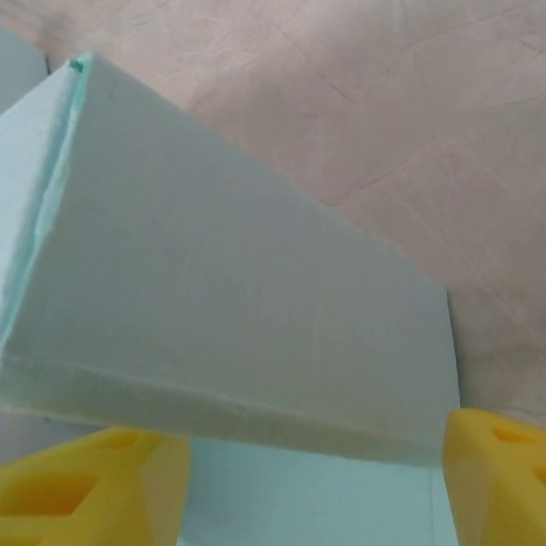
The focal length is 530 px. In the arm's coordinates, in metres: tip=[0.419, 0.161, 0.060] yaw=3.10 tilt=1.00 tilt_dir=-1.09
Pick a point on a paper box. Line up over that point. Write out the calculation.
Paper box: at (219, 305)
Spot straight below the gripper: (313, 438)
Error right in the picture ≈ 0.007 m (as if seen from straight overhead; perspective puts the point's pixel left of the landing spot)
Error up in the picture ≈ 0.017 m
Picture right, in the arm's axes = (cos(yaw), sin(yaw)) = (cos(3.10), sin(3.10)) = (-0.999, 0.042)
Picture up, in the arm's axes = (-sin(yaw), cos(yaw)) = (-0.042, -0.999)
Move = error right × picture right + error up × picture up = 0.007 × (-0.999, 0.042) + 0.017 × (-0.042, -0.999) = (-0.008, -0.017) m
New position = tip + move = (0.419, 0.161) + (-0.008, -0.017) = (0.411, 0.144) m
Length of the move = √((-0.008)² + (-0.017)²) = 0.019 m
Lined up before moving (within 0.02 m)? 0.019 < 0.02, so yes
